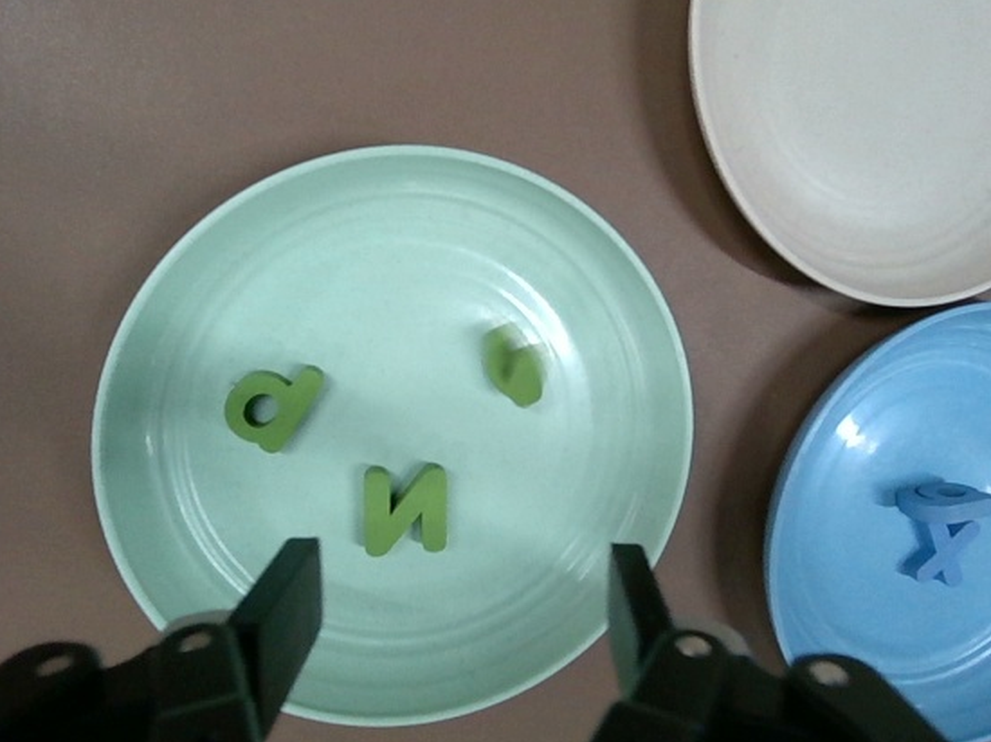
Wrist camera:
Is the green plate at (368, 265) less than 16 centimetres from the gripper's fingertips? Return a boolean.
True
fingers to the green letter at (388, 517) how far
8.8 centimetres.
